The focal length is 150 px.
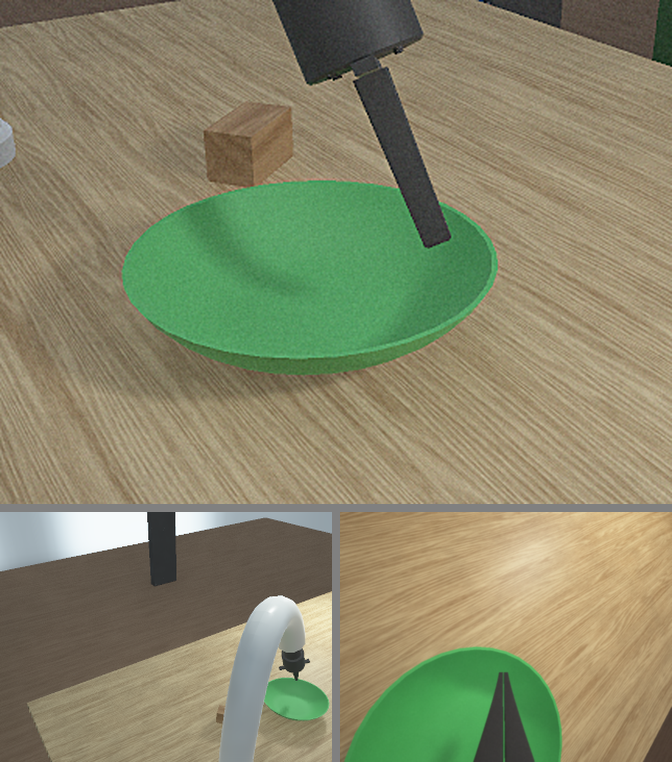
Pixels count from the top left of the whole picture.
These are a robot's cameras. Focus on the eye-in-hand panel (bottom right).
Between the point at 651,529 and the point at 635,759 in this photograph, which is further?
the point at 651,529

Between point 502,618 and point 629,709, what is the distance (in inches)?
11.11

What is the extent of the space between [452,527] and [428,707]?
22.7cm

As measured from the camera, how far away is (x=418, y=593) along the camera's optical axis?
172mm

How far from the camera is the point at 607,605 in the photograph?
0.285 m

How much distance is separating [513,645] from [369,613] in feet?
0.546

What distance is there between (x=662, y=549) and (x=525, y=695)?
1.820ft

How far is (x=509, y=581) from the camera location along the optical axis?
217 millimetres

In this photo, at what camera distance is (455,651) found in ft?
0.462

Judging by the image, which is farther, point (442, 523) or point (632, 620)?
point (632, 620)

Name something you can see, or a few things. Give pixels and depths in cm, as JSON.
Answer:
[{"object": "bowl", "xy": [455, 710], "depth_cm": 16.3}]

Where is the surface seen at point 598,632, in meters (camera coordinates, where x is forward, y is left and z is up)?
(0.265, -0.169, 0.009)

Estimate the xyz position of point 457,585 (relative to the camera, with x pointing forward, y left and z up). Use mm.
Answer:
(190, 63, 67)

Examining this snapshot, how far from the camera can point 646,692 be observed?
0.285 meters

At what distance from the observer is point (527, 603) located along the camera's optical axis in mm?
222

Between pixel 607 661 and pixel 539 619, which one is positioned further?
pixel 607 661

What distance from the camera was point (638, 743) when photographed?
10.09 inches

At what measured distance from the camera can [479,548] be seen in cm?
20.9
